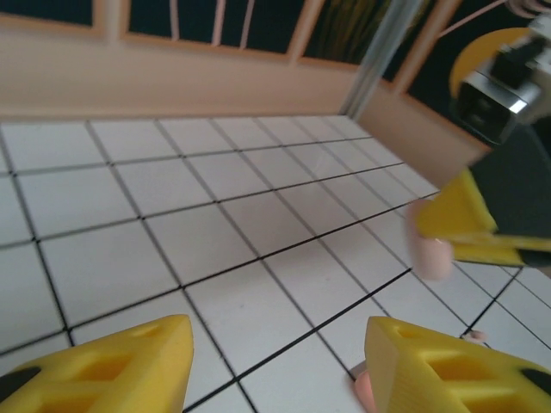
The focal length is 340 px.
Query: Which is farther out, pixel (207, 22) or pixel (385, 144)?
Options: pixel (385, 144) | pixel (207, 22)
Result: pixel (385, 144)
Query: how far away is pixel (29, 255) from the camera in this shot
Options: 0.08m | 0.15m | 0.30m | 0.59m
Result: 0.30m
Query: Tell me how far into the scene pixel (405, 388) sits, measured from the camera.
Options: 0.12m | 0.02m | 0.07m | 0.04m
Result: 0.07m
